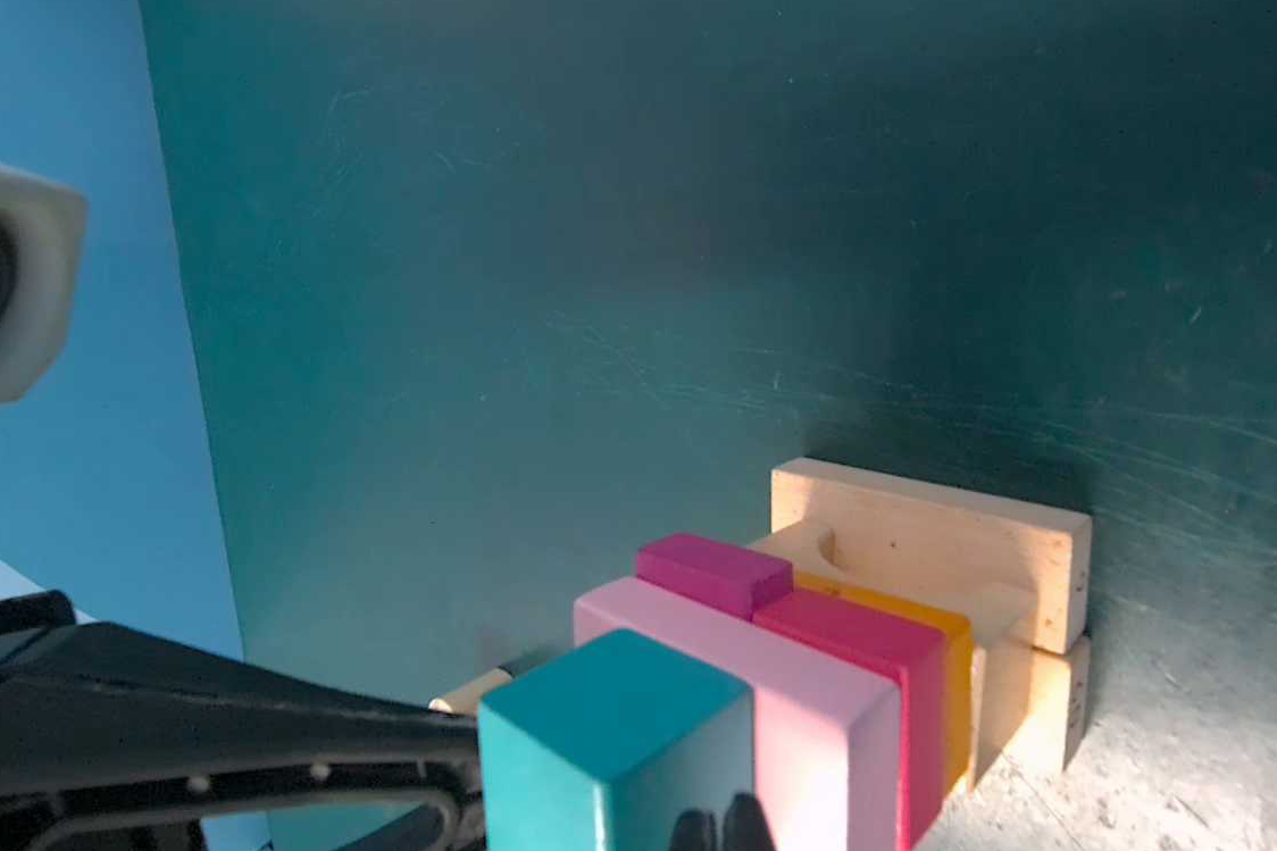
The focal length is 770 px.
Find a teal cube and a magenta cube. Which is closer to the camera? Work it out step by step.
Teal cube: pixel (619, 732), depth ≈ 10.3 cm
Magenta cube: pixel (733, 581), depth ≈ 13.7 cm
Depths: 10.3 < 13.7
Closer to the camera: teal cube
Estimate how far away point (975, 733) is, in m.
0.142
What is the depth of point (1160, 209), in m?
0.147
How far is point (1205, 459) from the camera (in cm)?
14.8
